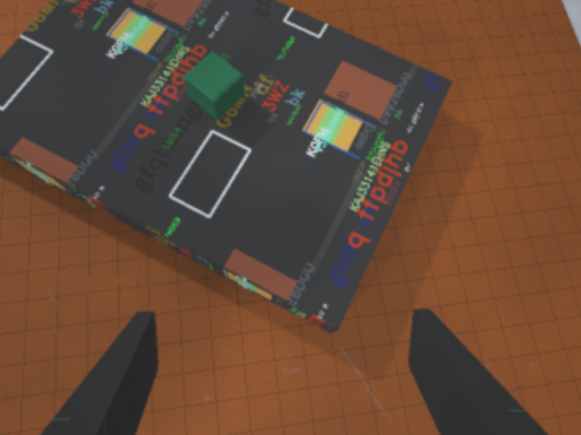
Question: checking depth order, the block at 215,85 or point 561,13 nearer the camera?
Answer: The block at 215,85.

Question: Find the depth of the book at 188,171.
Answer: 23.2cm.

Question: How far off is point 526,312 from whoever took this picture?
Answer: 24.9cm.

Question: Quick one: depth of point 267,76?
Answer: 25.1cm.

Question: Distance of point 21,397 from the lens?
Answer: 22.2cm.

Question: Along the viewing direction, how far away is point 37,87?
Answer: 24.0cm.

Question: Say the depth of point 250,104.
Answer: 24.5cm.

